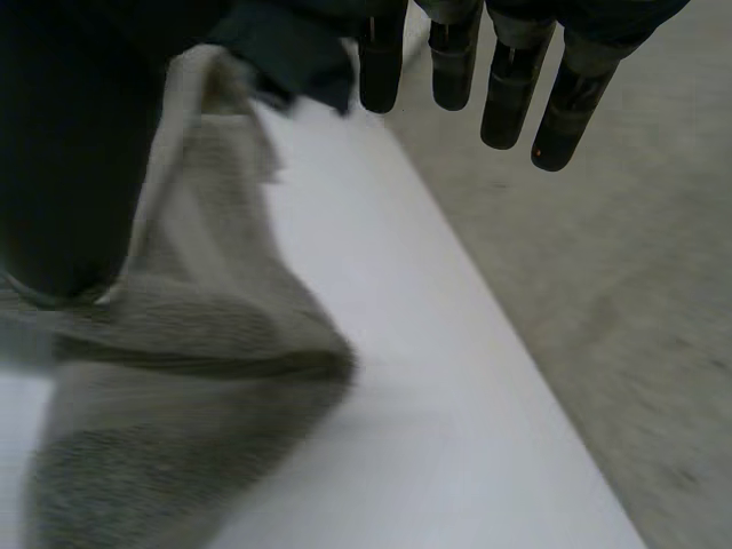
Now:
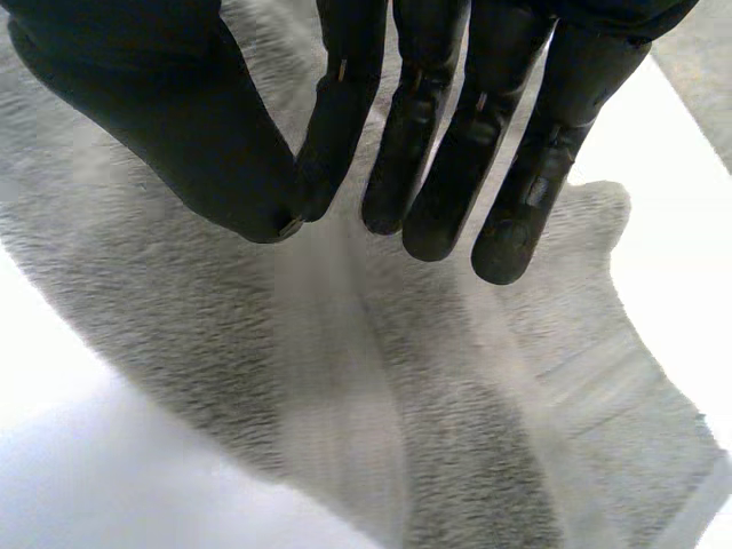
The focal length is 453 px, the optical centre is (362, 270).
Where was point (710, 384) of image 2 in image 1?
out of view
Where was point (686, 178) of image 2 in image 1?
[481, 377]
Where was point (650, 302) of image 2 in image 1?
out of view
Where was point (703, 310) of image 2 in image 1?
out of view
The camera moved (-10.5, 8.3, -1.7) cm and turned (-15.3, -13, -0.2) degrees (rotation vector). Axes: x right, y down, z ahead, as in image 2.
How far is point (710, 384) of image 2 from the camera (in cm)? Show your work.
Match in image 1: out of view, so can't triangulate
Estimated depth ≈ 29.0 cm
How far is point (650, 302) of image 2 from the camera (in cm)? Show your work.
Match in image 1: out of view, so can't triangulate
Estimated depth ≈ 30.0 cm
